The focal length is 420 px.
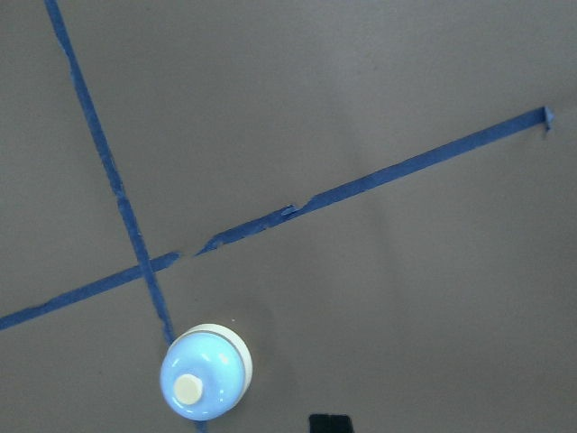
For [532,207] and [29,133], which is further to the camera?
[29,133]

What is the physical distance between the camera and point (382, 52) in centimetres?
29.6

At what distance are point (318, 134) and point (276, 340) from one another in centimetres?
15.5

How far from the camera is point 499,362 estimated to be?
0.286 metres

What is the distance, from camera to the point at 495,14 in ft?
0.930

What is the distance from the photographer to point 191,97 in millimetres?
318

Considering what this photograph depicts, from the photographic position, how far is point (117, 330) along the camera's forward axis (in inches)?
12.97

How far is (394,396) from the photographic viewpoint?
11.70 inches

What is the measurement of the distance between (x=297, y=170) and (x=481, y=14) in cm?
16.5

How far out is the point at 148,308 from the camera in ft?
1.067

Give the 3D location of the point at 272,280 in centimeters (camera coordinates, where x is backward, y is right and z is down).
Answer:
(-31.0, -1.3, 4.8)

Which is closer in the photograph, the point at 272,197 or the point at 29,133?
the point at 272,197

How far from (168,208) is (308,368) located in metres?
0.160

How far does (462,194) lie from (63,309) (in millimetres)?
319

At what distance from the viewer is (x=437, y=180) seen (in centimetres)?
29.1

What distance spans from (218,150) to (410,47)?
0.156 metres

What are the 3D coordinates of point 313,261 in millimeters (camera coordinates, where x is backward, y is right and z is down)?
(-305, 17, 34)

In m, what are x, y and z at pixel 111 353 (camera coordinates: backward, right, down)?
(-0.331, -0.142, 0.110)

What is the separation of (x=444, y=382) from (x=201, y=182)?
0.747 feet

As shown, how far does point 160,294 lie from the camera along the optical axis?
0.324 metres

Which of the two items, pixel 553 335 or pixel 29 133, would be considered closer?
pixel 553 335
